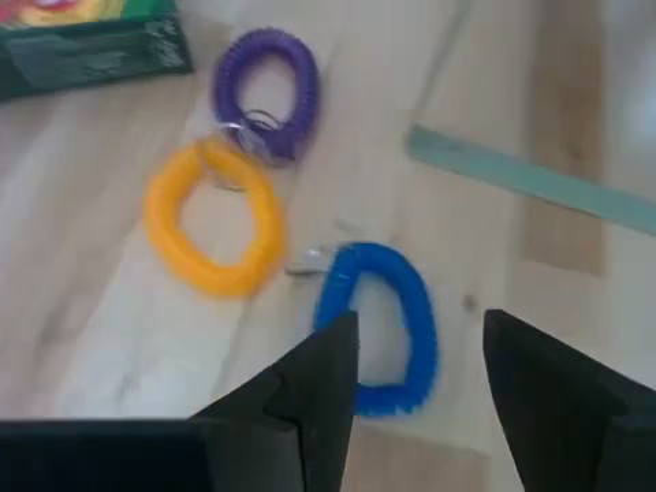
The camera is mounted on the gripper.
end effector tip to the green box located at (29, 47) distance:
16.0 cm
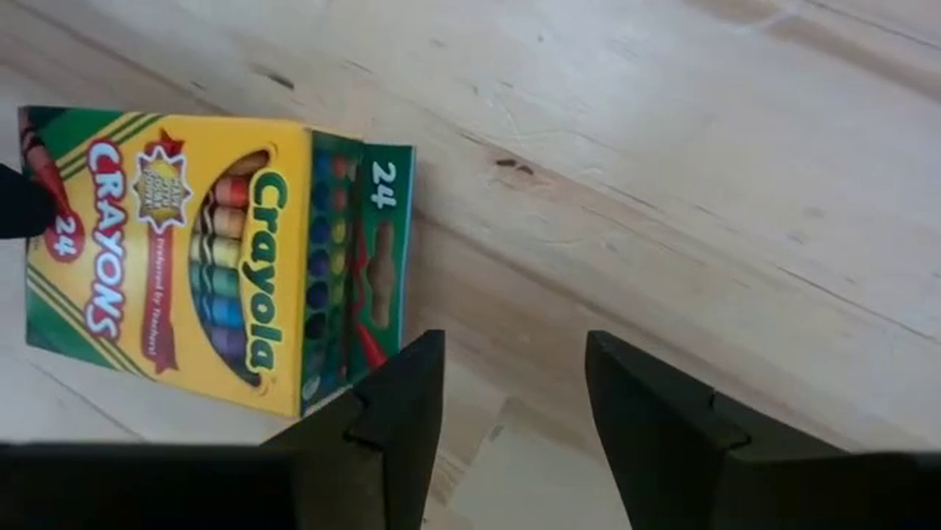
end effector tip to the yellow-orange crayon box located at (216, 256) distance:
7.7 cm
